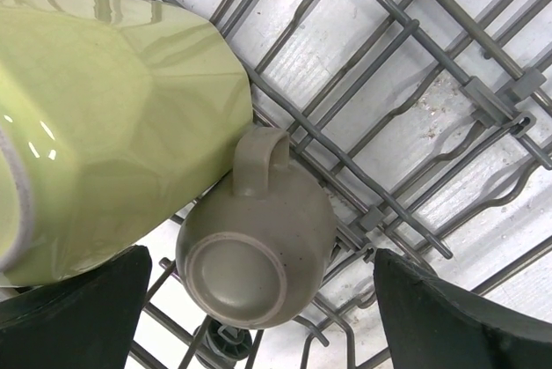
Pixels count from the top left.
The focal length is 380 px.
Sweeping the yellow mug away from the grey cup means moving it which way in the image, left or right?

left

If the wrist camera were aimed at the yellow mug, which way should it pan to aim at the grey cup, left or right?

right

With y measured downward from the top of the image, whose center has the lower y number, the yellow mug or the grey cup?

the yellow mug

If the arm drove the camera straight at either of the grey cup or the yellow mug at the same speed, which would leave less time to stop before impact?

the yellow mug

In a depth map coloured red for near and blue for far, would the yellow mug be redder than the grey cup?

yes

